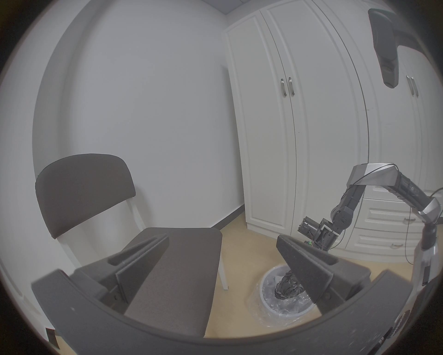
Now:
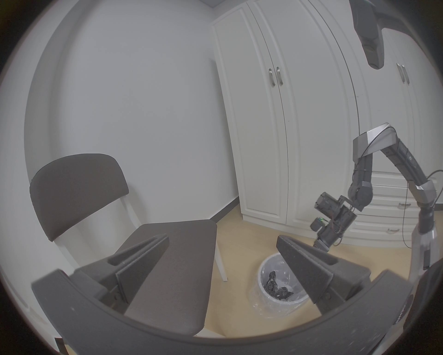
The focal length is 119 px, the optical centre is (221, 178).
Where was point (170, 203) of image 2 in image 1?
[176, 207]
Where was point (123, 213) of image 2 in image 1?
[128, 215]
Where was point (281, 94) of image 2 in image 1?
[293, 104]
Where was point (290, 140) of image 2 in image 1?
[299, 151]
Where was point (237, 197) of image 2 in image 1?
[242, 206]
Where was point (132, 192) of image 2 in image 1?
[139, 194]
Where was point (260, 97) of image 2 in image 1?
[270, 107]
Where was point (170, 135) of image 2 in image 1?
[179, 140]
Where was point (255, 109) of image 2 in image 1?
[265, 119]
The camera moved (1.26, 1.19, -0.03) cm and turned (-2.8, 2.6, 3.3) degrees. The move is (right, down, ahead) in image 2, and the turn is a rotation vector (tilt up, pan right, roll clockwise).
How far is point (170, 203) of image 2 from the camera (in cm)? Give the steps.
Same point in image 1: (176, 207)
Lens distortion: small
With the camera's turn undone = (176, 207) rotated by (2.8, -2.6, -3.3) degrees = (172, 204)
Disparity in x = 172 − 170 = 2 px, too small to triangulate
Estimated depth ≈ 75.3 cm
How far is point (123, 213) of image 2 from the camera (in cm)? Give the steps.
Same point in image 1: (128, 215)
Lens distortion: too large to triangulate
Estimated depth ≈ 52.5 cm
